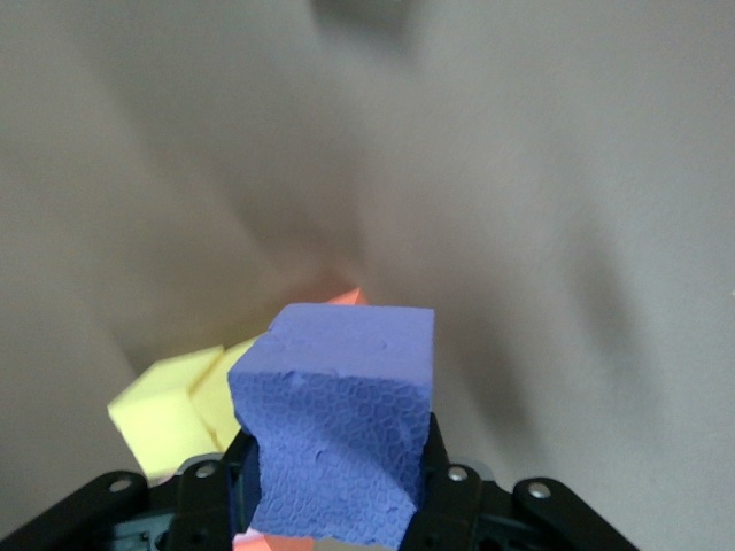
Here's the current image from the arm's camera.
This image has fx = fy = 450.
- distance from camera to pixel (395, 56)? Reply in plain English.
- About 261 millimeters.
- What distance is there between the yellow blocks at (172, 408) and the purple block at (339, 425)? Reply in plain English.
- That's roughly 210 millimeters.
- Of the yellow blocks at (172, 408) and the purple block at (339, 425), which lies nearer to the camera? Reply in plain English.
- Looks like the purple block.
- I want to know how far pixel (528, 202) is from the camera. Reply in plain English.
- The depth is 280 millimeters.
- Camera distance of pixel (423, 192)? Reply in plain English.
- It's about 286 millimeters away.
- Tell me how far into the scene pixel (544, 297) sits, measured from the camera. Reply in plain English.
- Maybe 300 millimeters.
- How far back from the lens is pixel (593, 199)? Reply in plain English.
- It's 275 millimeters away.
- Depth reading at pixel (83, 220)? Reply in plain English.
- 320 millimeters from the camera.
